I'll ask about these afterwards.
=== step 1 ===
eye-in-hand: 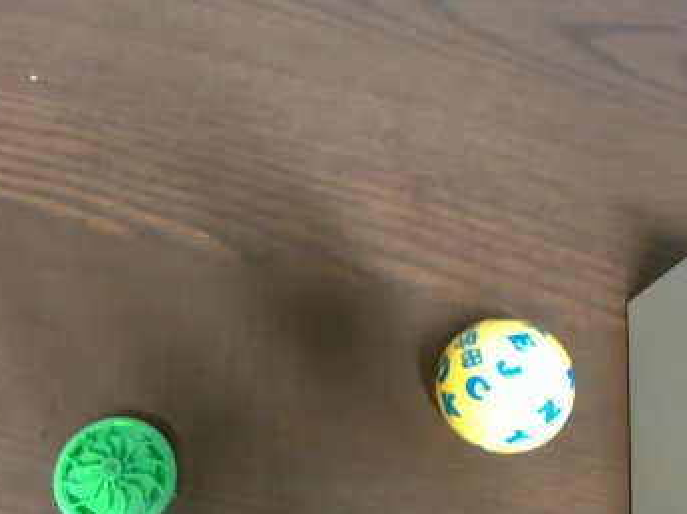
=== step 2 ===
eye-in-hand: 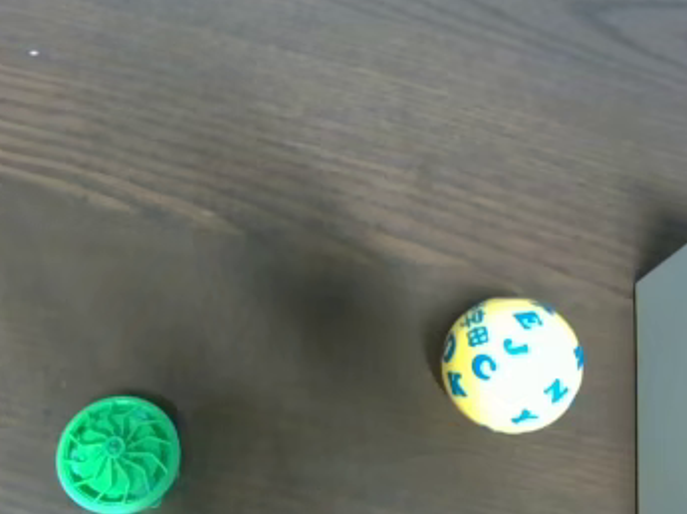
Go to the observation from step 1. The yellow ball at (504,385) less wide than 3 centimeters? No.
